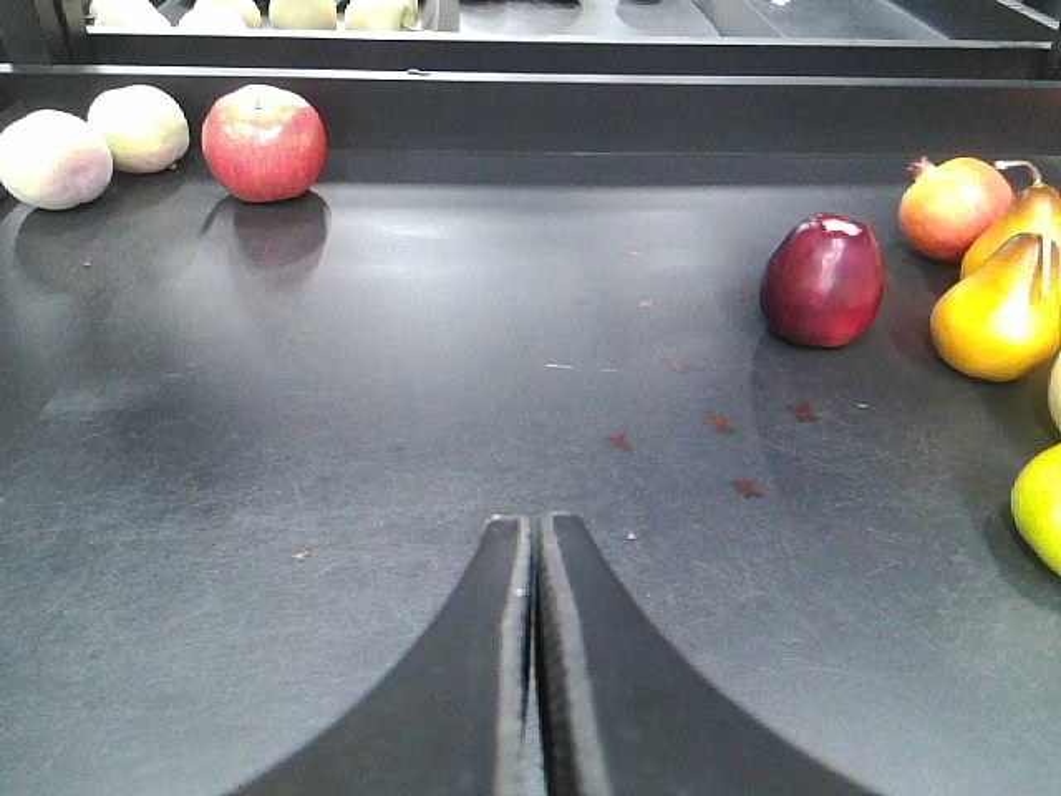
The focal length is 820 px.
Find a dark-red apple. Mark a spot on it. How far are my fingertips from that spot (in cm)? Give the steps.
Where the fingertips would meet: pixel (529, 576), depth: about 12.0 cm
Dark-red apple: pixel (823, 277), depth: about 52.2 cm
Forward = object depth - fingertip depth = 52.2 - 12.0 = 40.2 cm
Right of the fingertips: about 18.7 cm
Down from the fingertips: about -9.0 cm
Straight-line distance = sqrt(forward^2 + right^2 + down^2) = sqrt(40.2^2 + 18.7^2 + (-9.0)^2) = 45.2 cm
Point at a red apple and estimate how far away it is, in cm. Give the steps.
Location: (262, 143)
Opposite edges: (201, 144), (327, 144)
Size in the image = 327 - 201 = 126 px
True size: about 10.1 cm
Depth = focal length * true size / size in the image = 820 * 10.1 / 126 = 65.7 cm
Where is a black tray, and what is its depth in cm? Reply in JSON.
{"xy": [415, 417], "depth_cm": 49.2}
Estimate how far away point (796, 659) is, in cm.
36.7
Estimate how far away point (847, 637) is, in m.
0.378
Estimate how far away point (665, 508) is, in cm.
43.9
